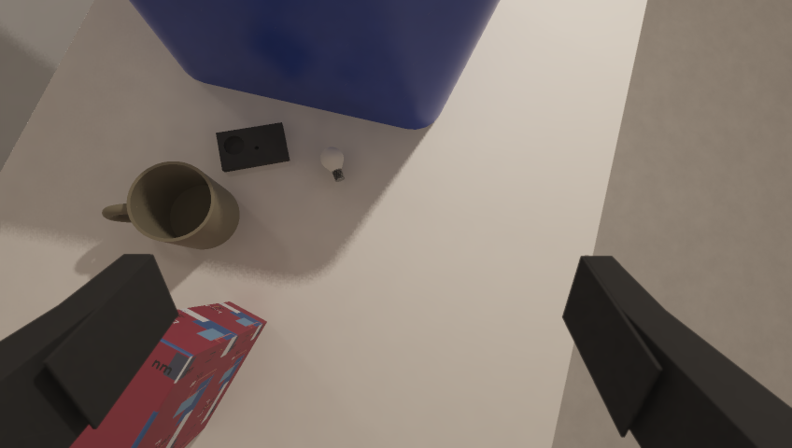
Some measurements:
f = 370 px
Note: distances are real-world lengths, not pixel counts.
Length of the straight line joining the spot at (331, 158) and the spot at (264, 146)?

8 cm

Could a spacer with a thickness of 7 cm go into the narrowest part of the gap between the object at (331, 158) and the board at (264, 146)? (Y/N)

N

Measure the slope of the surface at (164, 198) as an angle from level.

90°

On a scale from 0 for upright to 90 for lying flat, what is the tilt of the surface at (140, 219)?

1°

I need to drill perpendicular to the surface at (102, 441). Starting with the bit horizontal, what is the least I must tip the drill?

90°

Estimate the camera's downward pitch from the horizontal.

79°

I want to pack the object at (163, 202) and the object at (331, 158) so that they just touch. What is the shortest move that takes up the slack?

11 cm

